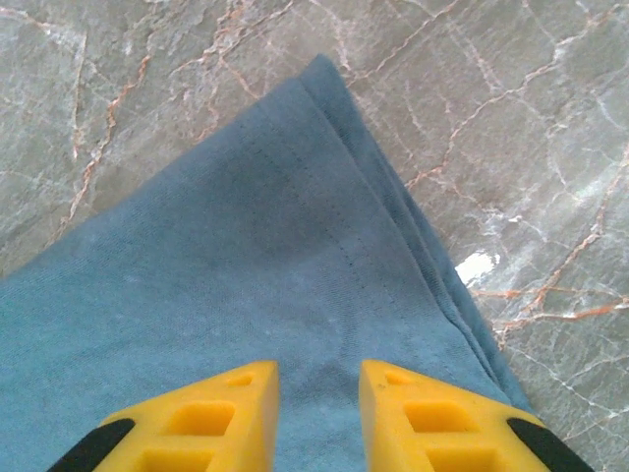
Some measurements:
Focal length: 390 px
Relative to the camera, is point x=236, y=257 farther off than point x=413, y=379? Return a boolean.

true

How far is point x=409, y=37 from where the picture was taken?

It's about 110 mm away.

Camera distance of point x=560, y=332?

Roughly 132 mm.

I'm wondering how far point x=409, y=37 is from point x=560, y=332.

Around 110 mm, point to point.

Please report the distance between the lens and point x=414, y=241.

122 mm, roughly.

